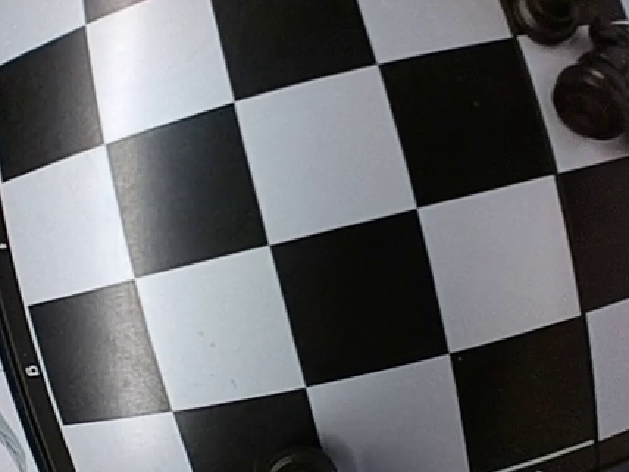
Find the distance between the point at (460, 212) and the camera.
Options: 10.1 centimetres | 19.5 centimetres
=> 10.1 centimetres
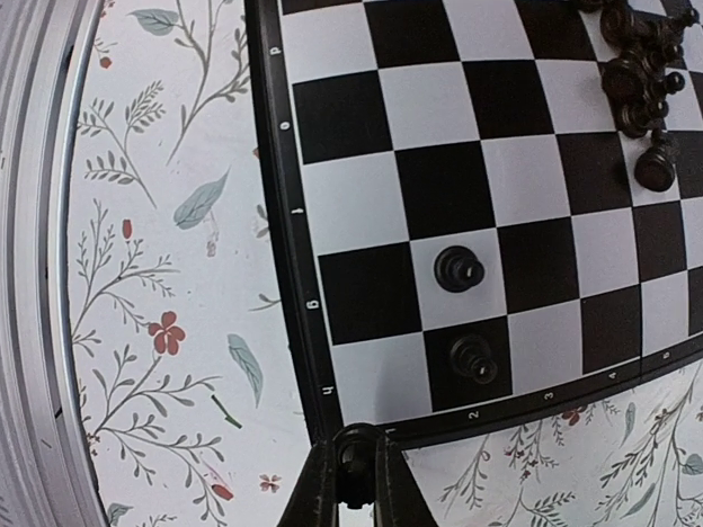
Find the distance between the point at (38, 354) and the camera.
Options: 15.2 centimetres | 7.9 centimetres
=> 15.2 centimetres
